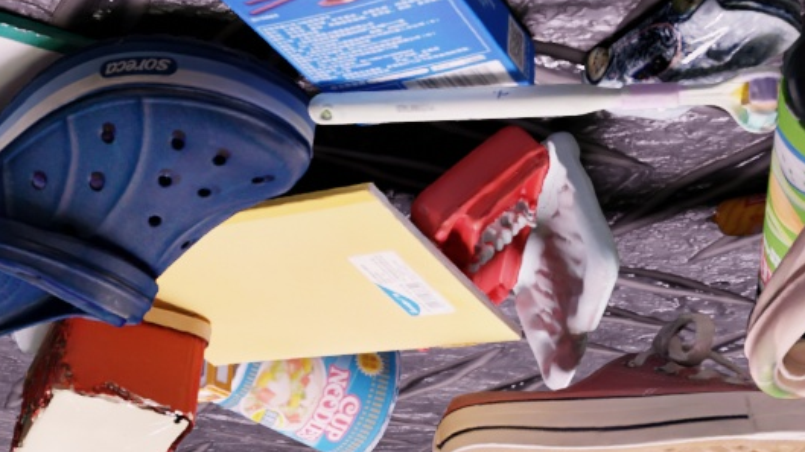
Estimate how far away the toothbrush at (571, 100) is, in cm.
56.9
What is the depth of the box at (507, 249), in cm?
73.8
